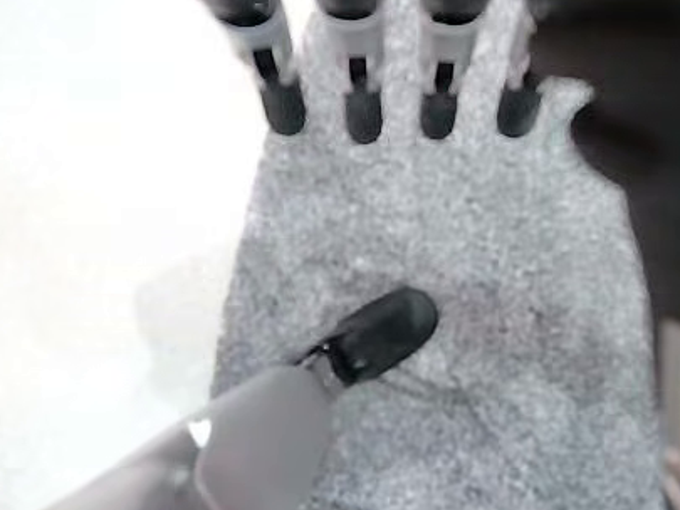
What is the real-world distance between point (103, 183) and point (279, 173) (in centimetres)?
22.4

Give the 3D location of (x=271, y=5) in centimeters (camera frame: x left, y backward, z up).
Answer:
(1.3, -10.6, 5.0)

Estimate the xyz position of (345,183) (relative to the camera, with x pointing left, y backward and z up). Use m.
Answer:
(-0.008, -0.604, 0.085)

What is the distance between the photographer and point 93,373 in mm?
648

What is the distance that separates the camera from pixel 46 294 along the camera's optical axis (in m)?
0.672

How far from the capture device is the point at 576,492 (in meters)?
0.512

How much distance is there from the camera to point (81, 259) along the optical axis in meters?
0.668

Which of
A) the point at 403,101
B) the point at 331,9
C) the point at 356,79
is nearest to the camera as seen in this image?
the point at 331,9

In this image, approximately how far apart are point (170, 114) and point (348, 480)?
1.578 ft

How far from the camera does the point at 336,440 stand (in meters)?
0.565

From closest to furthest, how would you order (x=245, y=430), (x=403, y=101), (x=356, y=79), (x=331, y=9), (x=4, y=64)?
(x=331, y=9), (x=356, y=79), (x=245, y=430), (x=403, y=101), (x=4, y=64)

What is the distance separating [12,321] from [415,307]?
492mm

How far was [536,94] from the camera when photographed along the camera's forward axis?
0.123 meters

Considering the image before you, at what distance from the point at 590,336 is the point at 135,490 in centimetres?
48.8

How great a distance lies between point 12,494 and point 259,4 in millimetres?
738

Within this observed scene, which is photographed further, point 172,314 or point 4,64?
point 4,64

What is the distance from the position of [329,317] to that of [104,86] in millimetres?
412

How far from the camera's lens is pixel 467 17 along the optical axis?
11.1 centimetres

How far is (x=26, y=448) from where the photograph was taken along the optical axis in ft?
2.153

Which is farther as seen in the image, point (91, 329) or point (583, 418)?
point (91, 329)

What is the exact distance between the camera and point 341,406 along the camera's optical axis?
22.33 inches

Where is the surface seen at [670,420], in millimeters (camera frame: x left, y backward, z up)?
(-55, -80, -28)
